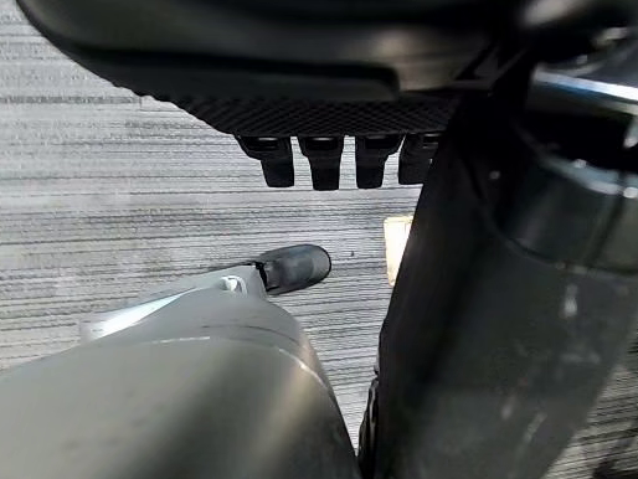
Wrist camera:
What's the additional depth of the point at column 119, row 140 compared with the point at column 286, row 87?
0.50 metres
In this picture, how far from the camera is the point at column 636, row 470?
0.62 metres
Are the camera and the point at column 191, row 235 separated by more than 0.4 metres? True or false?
true
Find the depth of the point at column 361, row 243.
0.58 metres
